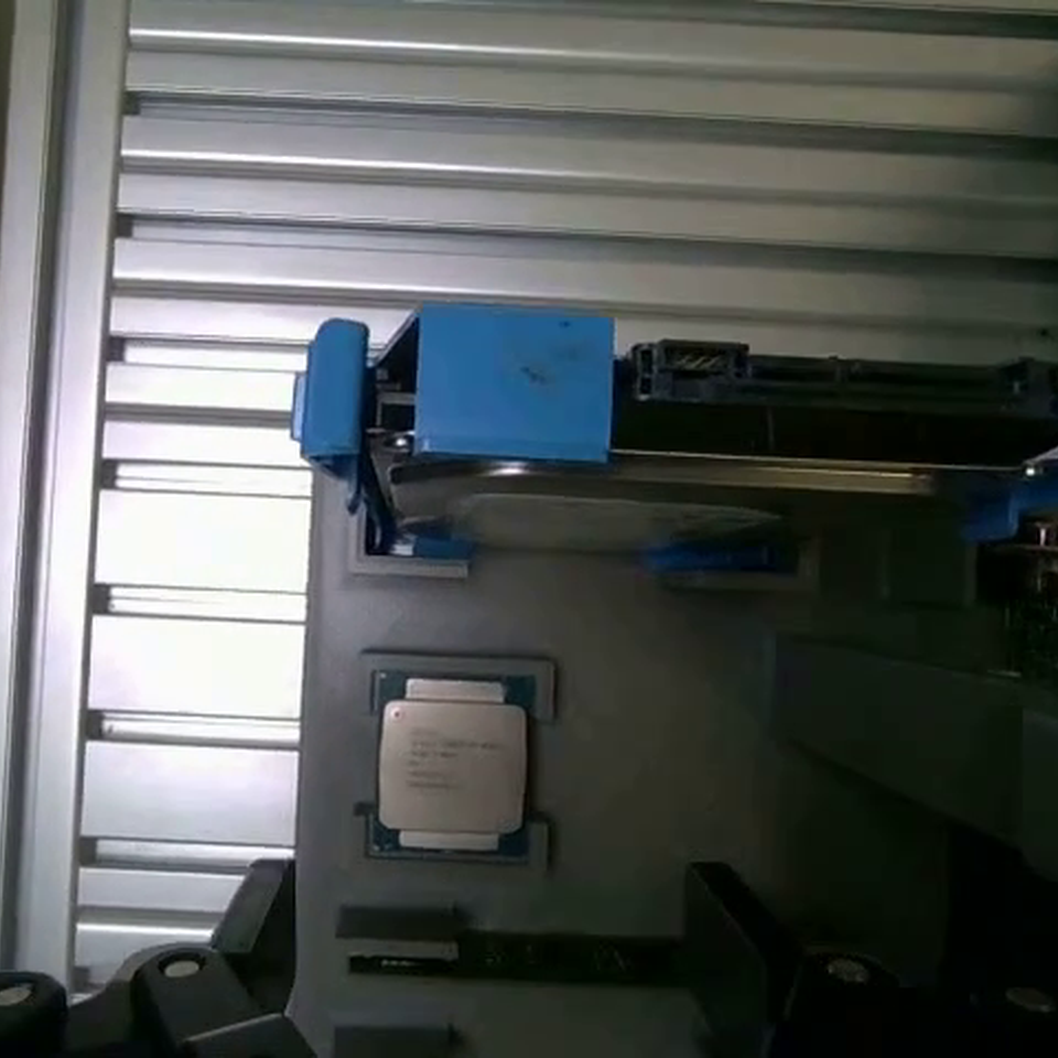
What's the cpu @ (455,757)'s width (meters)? About 0.042 meters across.
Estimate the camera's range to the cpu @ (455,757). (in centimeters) Depth: 24.3 centimeters.
